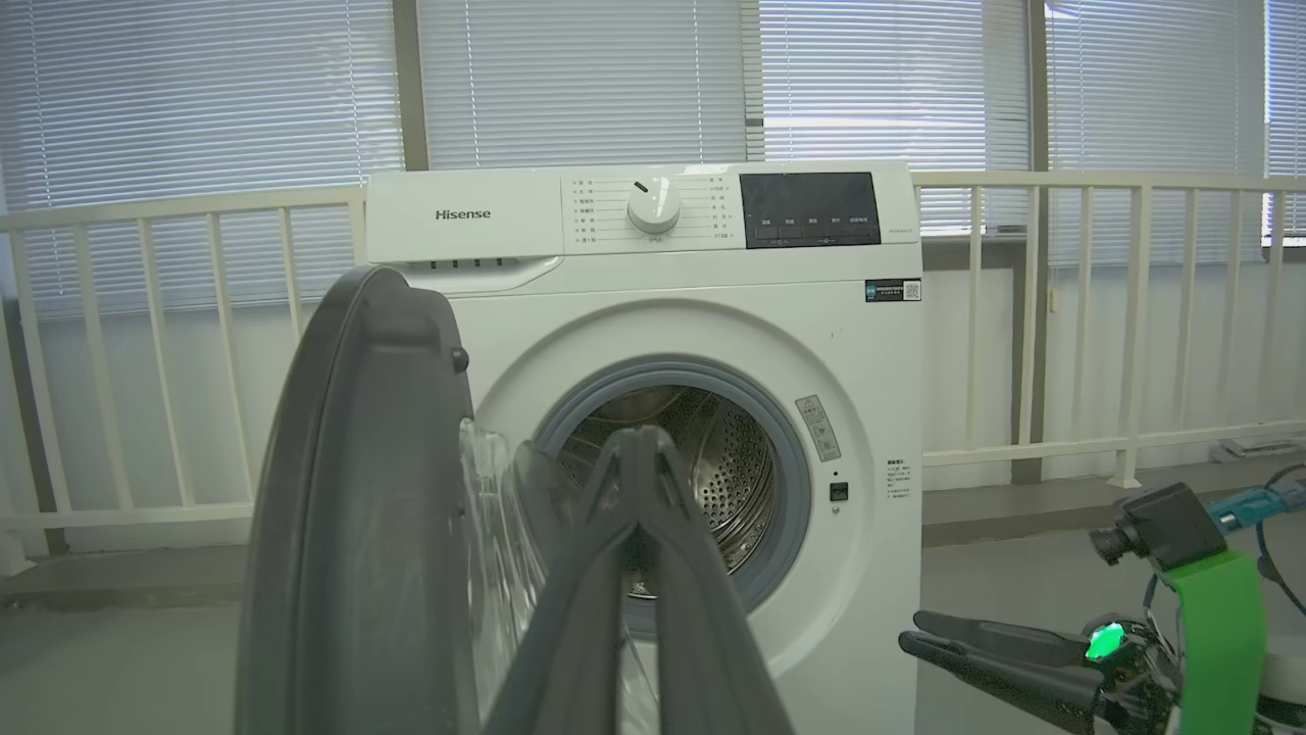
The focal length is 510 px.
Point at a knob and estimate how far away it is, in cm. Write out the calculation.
Pixel: (655, 197)
Endpoints: (654, 178), (654, 233)
Span in pixels = 233 - 178 = 55 px
True span ≈ 5.6 cm
Distance from the camera = focal length * true span / span in pixels = 510 * 5.6 / 55 = 51.9 cm
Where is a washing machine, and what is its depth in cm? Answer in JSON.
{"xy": [687, 297], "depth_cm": 52.1}
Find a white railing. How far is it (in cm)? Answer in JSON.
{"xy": [1126, 440], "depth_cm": 126.4}
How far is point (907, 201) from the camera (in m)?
0.53
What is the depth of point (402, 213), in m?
0.50
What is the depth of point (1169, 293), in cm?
123.8
